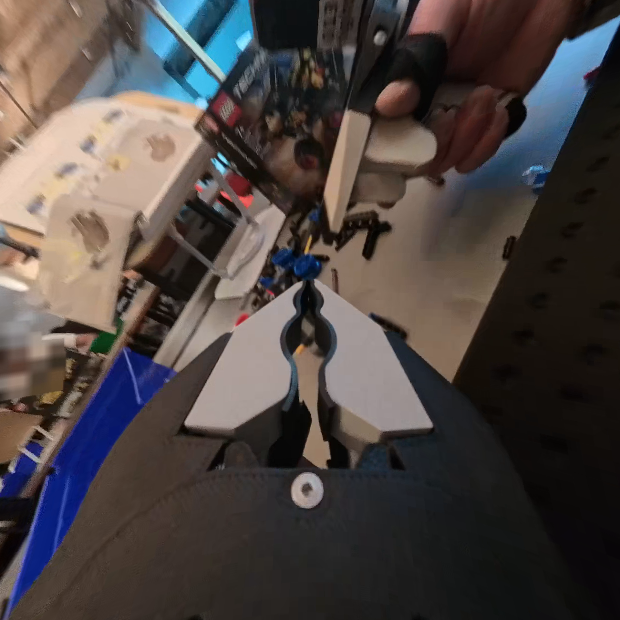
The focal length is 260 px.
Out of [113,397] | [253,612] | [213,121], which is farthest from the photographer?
[113,397]

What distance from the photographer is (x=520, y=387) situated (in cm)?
12.3

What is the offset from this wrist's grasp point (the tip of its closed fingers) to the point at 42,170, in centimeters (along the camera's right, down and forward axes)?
(-43.6, -21.2, 27.1)

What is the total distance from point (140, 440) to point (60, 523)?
0.447m

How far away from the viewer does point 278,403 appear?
0.228ft

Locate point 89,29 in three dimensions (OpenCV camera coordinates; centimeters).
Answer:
(-382.4, -486.7, 452.0)

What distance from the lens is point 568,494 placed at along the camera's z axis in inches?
3.87

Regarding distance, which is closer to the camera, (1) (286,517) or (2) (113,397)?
(1) (286,517)

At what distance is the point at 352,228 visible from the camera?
1.013ft

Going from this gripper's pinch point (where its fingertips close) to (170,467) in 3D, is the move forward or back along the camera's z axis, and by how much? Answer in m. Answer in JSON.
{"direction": "back", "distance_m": 0.095}

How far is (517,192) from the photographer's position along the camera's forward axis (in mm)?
190

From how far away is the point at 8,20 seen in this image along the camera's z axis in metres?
3.468

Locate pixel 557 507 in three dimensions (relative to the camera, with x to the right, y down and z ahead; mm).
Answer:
(94, 75, 98)

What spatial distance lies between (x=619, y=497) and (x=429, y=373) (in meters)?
0.085

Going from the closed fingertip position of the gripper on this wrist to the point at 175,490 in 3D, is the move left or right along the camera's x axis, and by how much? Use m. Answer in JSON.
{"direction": "left", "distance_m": 0.026}

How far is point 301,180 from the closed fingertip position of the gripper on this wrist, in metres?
0.318

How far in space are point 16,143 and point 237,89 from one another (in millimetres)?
7120

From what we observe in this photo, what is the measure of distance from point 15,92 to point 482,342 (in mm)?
6998

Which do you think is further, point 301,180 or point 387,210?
point 301,180

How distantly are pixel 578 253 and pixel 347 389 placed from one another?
0.479ft

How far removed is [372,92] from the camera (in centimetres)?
14.4

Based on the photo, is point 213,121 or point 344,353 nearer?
point 344,353

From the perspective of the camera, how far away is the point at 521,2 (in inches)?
5.66

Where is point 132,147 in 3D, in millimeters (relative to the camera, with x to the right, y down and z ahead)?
(-290, -266, 425)

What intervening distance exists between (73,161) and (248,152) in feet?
1.006

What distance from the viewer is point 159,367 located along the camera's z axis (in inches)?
17.24

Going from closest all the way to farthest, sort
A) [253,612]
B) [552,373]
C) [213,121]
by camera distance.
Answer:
[253,612]
[552,373]
[213,121]
